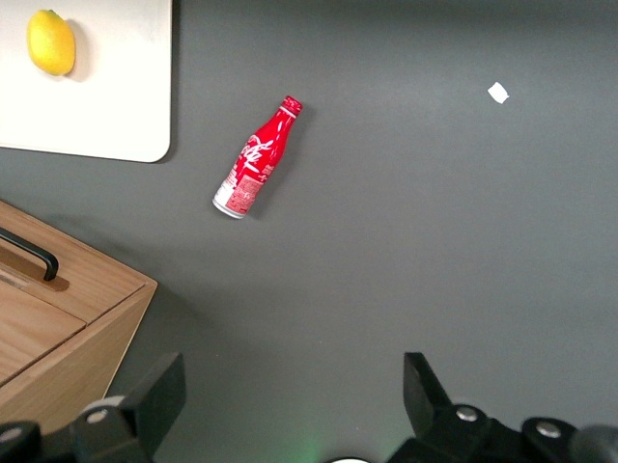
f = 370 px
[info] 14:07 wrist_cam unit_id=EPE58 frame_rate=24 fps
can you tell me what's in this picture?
a red coca-cola bottle lies on a grey surface, with a lemon on a pale tray, a wooden box with a black handle, and black gripper parts along the bottom edge.
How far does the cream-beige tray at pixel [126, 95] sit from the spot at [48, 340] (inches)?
Around 13.9 in.
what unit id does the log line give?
the unit id is EPE58.
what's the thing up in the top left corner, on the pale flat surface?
it's a yellow lemon.
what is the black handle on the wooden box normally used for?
pulling it open
